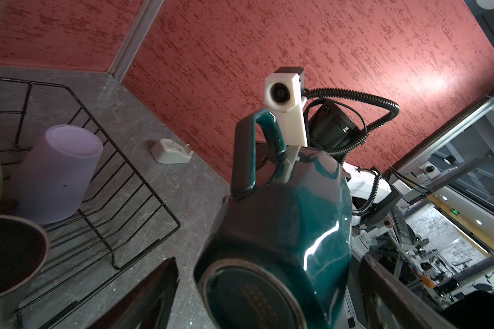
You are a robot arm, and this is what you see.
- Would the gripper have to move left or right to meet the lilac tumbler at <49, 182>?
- left
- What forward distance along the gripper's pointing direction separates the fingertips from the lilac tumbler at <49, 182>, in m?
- 0.153 meters
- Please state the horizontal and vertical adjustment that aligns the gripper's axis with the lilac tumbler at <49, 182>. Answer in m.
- left by 0.295 meters, down by 0.053 meters
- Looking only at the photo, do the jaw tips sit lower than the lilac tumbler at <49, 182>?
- yes
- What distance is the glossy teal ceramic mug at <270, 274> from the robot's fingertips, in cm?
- 2.8 centimeters
